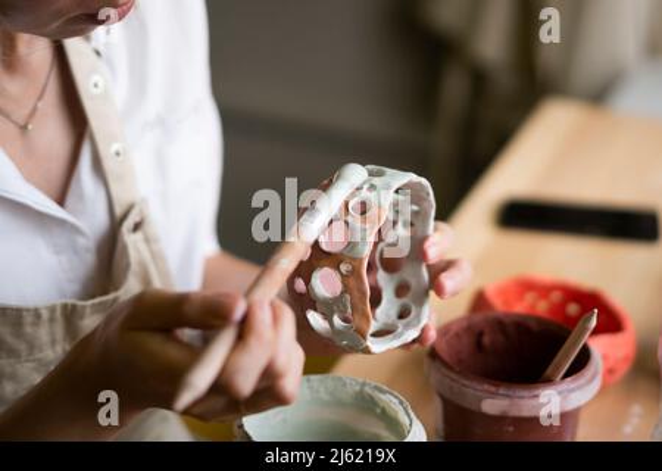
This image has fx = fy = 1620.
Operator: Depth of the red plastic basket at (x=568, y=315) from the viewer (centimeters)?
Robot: 112.4 centimeters or so.
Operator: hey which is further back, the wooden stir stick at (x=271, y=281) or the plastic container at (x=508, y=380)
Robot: That's the plastic container.
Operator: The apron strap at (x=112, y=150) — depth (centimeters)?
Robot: Around 107.9 centimeters.
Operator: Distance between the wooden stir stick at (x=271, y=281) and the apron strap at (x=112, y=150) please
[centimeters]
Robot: It's about 31.3 centimeters.
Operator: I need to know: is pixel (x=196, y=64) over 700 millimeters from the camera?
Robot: yes
